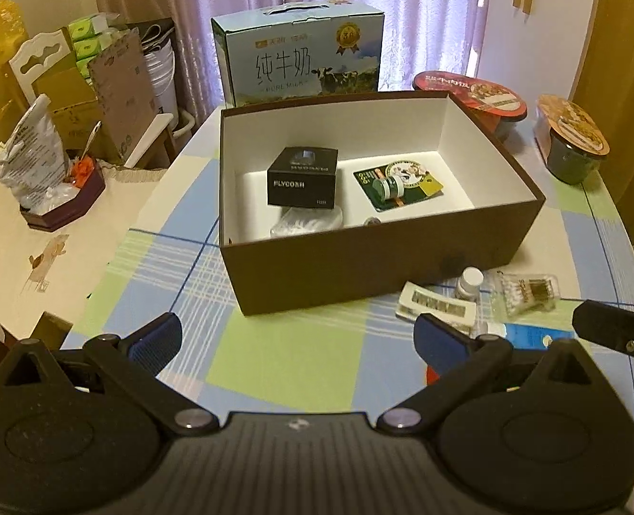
### Distance of the spot at x=511, y=226 from the lens? [m] Return JSON.
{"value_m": 0.346}

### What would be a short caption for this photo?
Gripper facing an open box on a table

### From the camera's point of view, is the black carton at x=303, y=177 more than 0.22 meters away? Return JSON.
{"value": true}

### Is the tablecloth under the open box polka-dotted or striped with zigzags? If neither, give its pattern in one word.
Plaid

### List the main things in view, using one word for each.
Gripper, table, tablecloth, boxes, tubs, bottle, packet, curtain, chair

### What's farther from the viewpoint: the brown box at x=381, y=261 or the green card pack at x=398, y=180? Return JSON.
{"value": "green card pack"}

